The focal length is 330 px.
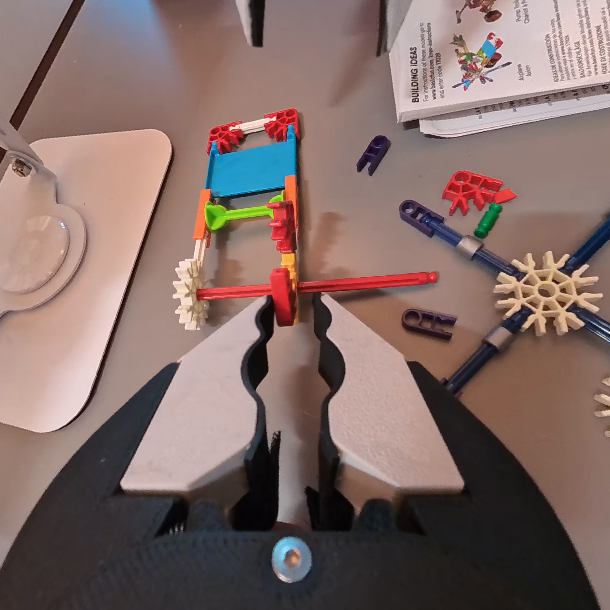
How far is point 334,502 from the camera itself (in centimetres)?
13.9

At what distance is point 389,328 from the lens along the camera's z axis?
0.164 meters

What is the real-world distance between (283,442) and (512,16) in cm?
25.3

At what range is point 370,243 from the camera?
185 millimetres

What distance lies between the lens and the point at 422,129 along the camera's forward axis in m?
0.193

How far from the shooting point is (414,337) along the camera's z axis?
16.0 cm

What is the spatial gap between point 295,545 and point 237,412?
33mm

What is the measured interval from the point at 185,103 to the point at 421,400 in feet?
0.939

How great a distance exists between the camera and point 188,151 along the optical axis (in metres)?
0.247

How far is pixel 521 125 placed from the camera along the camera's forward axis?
188mm

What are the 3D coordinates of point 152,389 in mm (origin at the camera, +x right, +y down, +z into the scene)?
(-40, 22, 82)

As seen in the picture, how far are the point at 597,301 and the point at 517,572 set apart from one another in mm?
143

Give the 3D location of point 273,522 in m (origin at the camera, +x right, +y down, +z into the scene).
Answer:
(-0.015, 0.101, 0.142)

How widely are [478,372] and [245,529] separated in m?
0.128

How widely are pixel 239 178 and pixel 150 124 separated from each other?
11.4cm

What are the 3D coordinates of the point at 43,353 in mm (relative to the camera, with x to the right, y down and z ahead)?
(-170, 32, 206)

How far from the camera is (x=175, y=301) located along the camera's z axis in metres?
0.201

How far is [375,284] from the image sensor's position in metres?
0.166
